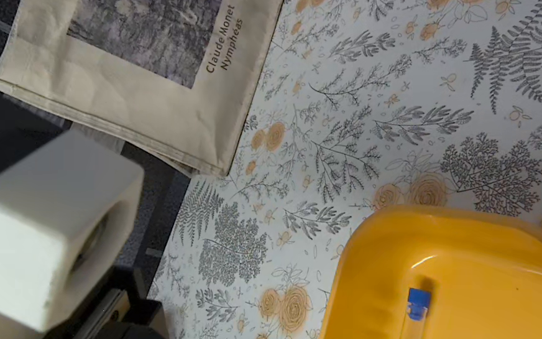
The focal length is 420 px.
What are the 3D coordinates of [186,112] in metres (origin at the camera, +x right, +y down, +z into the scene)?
(-0.116, -0.077, 0.616)

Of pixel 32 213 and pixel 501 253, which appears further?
pixel 501 253

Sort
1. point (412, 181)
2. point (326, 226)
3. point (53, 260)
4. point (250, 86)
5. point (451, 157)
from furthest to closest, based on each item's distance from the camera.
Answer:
point (250, 86), point (326, 226), point (412, 181), point (451, 157), point (53, 260)

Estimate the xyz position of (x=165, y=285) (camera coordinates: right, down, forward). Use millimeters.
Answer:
(-155, 164, 659)

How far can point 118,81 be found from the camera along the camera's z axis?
0.592 m

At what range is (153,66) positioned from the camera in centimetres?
60.2

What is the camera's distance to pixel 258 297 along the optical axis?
1.533ft

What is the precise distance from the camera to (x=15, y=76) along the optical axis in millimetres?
547

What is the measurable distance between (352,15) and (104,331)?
17.78 inches

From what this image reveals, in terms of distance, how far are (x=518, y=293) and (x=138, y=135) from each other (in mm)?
505

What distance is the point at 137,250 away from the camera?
0.756 meters

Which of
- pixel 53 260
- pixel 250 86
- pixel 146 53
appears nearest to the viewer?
pixel 53 260

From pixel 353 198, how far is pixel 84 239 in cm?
33.6

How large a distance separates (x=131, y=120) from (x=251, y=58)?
19.2cm

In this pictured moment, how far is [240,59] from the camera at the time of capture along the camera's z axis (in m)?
0.636

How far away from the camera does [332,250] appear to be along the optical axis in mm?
402

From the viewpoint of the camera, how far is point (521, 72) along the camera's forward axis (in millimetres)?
301

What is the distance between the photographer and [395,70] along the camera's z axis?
0.412 m

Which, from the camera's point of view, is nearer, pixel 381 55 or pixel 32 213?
pixel 32 213

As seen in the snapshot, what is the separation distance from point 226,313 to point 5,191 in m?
0.446

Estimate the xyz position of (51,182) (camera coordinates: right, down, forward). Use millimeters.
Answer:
(-45, 3, 93)

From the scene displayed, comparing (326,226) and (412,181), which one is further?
(326,226)

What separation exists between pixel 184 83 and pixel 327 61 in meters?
0.217
